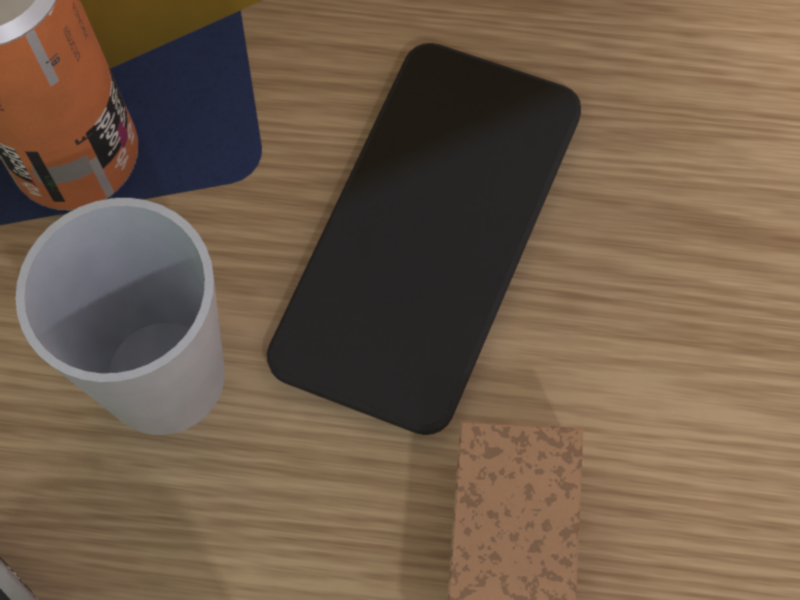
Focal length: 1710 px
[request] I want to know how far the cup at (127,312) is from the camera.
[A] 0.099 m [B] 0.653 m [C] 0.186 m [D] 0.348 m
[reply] B
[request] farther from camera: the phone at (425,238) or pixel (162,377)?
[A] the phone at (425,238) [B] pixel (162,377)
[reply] A
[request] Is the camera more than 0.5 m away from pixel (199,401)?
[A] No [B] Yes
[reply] B
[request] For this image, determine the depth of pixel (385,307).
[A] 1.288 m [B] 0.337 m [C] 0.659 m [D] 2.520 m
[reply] C
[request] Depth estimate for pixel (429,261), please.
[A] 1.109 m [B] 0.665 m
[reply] B
